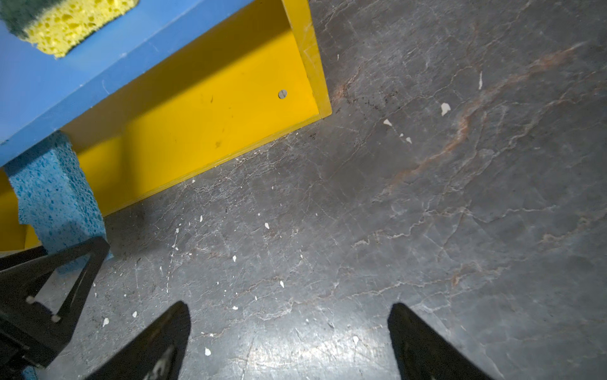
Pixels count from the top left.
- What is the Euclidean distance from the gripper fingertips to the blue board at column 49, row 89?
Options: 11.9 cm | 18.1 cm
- 18.1 cm
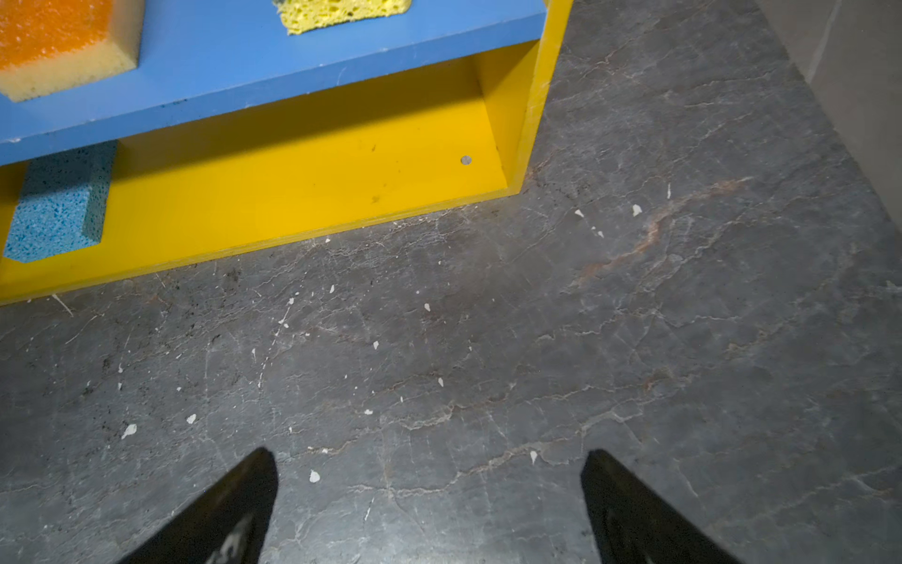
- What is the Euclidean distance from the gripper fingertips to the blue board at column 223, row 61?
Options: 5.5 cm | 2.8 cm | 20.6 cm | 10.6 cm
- 20.6 cm
